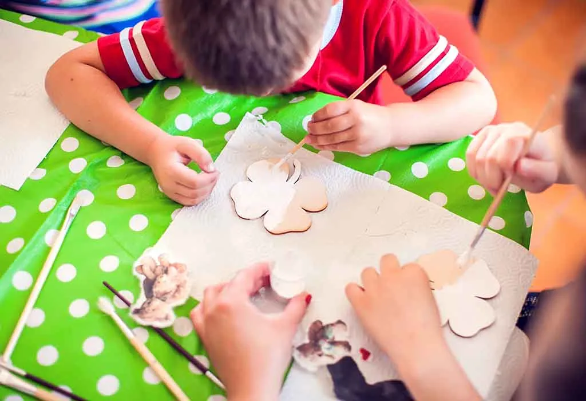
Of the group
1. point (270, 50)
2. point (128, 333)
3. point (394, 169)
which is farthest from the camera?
point (394, 169)

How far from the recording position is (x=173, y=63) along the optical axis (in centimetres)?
66

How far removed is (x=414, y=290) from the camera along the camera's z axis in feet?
1.73

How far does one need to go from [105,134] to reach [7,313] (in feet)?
0.74

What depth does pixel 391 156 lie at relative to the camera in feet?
2.07

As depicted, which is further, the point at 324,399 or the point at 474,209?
the point at 474,209

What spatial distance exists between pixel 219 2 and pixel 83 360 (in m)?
0.35

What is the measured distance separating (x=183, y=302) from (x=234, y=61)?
246mm

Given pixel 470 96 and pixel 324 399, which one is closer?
pixel 324 399

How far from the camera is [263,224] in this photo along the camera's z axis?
1.93 feet

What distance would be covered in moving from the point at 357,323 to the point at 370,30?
345mm

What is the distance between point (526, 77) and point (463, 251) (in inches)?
35.0

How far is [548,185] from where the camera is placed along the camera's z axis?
0.57 metres

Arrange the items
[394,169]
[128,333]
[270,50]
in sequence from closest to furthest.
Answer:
1. [270,50]
2. [128,333]
3. [394,169]

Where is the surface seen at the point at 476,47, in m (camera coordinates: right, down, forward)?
(0.28, -0.24, 0.84)

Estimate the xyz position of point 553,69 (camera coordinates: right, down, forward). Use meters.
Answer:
(0.62, -0.31, 1.30)

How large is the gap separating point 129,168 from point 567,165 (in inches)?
18.2

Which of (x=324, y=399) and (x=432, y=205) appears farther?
(x=432, y=205)

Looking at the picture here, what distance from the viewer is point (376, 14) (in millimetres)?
643

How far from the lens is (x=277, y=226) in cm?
58

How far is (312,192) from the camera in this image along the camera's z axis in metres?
0.60

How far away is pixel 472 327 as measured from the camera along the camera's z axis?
0.52m

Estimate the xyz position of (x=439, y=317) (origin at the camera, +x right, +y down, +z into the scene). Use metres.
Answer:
(0.14, 0.11, 0.52)
